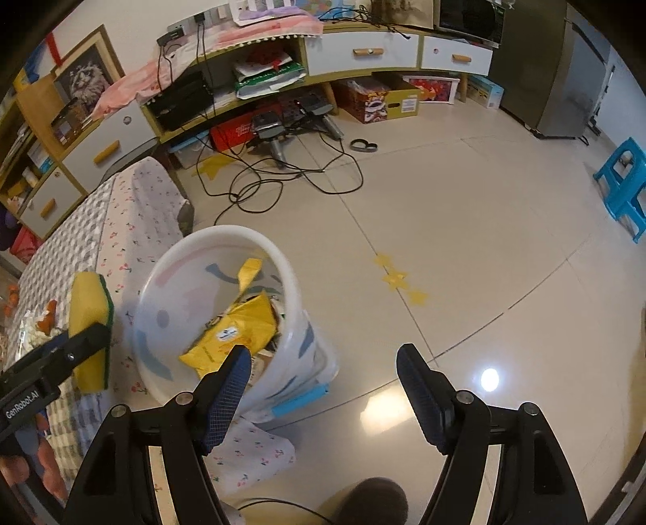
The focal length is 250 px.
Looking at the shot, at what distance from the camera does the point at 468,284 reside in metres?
0.500

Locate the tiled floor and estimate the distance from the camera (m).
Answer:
[464, 227], 0.564 m

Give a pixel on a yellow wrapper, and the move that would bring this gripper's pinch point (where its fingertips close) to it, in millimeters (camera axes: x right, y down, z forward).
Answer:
(235, 334), offset (-92, 15, 110)

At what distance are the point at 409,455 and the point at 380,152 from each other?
82.5 centimetres

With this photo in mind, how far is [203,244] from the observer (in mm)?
242

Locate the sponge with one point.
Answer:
[88,320]

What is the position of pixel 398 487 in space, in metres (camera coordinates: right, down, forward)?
(0.136, 0.371, 0.328)

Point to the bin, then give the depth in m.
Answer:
(162, 323), 0.240 m

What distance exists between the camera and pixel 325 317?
503mm

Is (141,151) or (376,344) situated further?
(141,151)

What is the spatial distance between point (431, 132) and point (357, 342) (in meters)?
0.817

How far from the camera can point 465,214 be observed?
582 mm

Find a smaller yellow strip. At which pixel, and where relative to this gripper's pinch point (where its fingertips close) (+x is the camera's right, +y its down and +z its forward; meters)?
(250, 270), offset (-0.078, -0.051, 0.120)

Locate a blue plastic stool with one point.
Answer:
[623, 182]

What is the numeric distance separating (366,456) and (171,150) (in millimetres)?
1059

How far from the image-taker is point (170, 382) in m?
0.201

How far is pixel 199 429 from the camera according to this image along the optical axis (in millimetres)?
61

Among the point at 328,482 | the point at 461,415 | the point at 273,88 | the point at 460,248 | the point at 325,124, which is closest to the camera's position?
the point at 461,415

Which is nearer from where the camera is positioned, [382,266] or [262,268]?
[262,268]

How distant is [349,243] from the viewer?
0.571 metres

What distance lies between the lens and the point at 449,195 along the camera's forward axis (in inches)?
24.13

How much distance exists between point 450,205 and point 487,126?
26.66 inches

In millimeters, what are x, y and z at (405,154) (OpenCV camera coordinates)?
(261, -418, 698)
